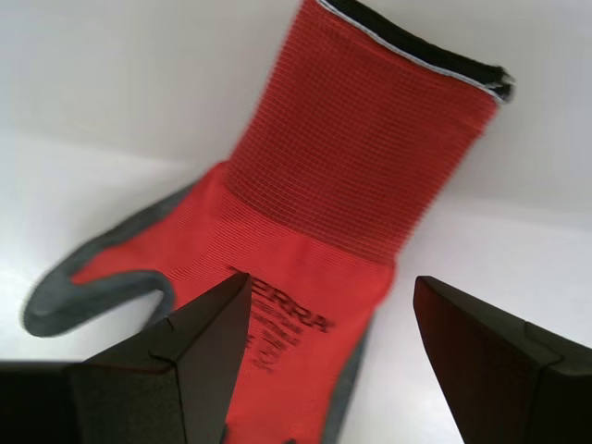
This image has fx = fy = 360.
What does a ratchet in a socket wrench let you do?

It lets you keep turning a fastener in one direction without taking the wrench off to reset it.

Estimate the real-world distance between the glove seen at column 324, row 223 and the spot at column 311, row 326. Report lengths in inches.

About 1.6 inches

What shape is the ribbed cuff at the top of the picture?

Roughly rectangular

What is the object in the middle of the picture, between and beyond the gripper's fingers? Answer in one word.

Glove

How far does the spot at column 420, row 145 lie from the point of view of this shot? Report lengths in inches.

About 4.8 inches

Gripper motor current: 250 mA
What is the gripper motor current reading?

250 mA

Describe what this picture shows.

A red and grey work glove with a ribbed cuff and black edging lies on a white surface, with two dark gripper fingers in front of it.

